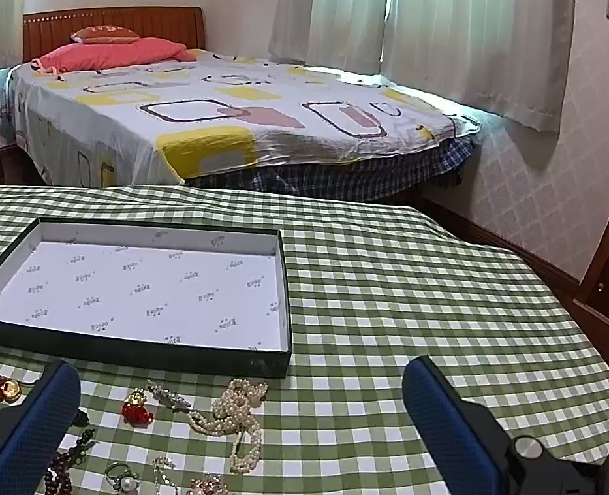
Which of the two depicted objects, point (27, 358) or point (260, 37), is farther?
point (260, 37)

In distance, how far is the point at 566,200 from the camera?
1.427 metres

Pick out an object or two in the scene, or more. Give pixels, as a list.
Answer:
- pearl necklace (236, 416)

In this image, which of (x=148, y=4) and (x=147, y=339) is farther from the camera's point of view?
(x=148, y=4)

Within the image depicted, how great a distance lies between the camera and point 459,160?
1535 mm

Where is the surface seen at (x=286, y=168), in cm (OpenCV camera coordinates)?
(-3.9, -18.1, 90.3)

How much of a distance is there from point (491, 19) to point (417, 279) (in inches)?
56.97

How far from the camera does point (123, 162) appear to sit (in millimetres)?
756

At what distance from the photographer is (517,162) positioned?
5.069 feet

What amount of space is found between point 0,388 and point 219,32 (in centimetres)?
293.9

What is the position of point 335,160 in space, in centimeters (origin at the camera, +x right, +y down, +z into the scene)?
(8.2, -22.2, 101.7)

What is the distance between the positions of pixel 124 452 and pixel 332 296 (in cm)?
28.3

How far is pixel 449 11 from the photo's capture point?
1445 millimetres

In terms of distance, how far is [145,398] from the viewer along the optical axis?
29.2 cm

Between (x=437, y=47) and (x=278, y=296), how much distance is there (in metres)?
1.583

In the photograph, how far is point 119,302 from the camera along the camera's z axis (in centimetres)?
38.8

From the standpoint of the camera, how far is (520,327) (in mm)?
453

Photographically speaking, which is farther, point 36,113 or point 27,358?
point 36,113
